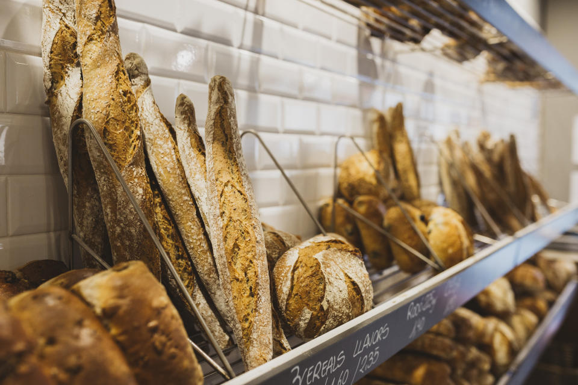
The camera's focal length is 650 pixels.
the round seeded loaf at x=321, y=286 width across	0.163 m.
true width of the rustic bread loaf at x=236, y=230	0.074 m.
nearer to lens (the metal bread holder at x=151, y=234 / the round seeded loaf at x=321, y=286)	The metal bread holder.
